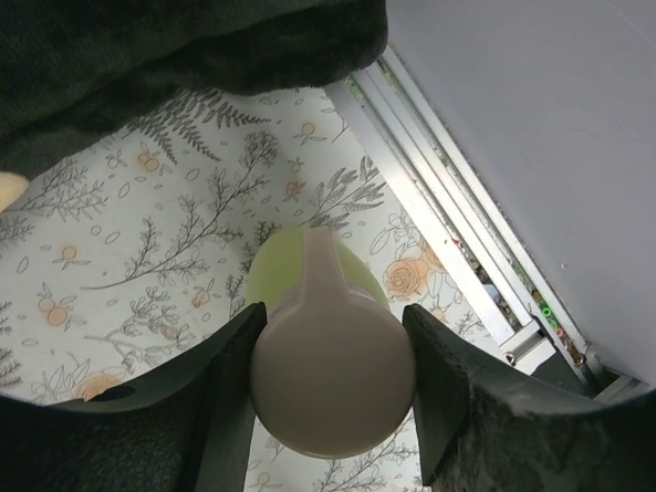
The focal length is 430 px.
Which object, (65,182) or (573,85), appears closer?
(573,85)

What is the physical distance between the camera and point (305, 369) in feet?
0.38

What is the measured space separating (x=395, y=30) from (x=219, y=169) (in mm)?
173

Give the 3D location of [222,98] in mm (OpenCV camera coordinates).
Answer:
(-70, -98, 292)

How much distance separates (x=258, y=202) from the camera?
0.973 ft

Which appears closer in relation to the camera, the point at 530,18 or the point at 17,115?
the point at 17,115

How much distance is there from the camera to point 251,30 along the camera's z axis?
8.61 inches

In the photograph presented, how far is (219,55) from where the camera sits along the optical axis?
22.1 centimetres

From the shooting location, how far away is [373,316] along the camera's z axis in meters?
0.12

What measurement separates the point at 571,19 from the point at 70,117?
236 millimetres

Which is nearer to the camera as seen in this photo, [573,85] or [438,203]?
[573,85]

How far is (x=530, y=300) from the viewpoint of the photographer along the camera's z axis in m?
0.37

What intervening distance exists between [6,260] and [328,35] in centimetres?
24.6

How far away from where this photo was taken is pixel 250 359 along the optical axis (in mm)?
121

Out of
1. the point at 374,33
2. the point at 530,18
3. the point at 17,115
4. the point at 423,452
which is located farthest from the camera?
the point at 374,33

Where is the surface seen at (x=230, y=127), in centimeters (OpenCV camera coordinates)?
(-6.5, -7.9, 29.3)

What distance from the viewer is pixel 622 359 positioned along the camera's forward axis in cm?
34.5

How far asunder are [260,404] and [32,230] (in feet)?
0.81

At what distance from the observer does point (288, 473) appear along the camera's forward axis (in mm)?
303

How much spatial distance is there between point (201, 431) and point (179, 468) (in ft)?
0.04

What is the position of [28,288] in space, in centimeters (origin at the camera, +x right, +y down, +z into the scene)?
(-19.5, 2.7, 28.3)

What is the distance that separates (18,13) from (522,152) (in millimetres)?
278

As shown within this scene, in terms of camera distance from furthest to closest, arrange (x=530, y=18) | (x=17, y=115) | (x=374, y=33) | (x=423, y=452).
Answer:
(x=374, y=33), (x=530, y=18), (x=17, y=115), (x=423, y=452)
